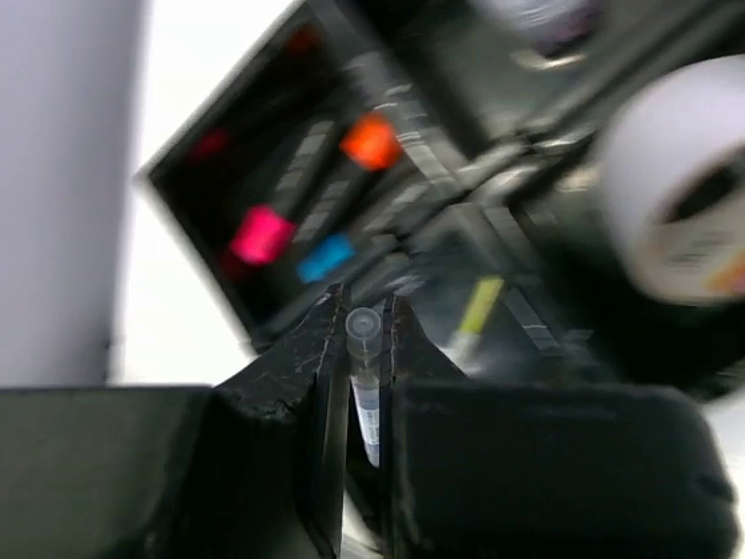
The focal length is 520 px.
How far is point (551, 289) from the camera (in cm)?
21.1
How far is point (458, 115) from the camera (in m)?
0.297
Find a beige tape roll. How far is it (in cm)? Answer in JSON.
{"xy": [705, 160], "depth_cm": 16.2}
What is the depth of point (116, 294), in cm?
45.1
